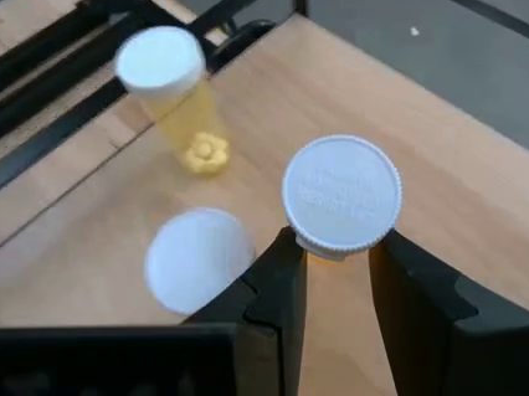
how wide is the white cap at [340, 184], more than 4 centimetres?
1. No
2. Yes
1. No
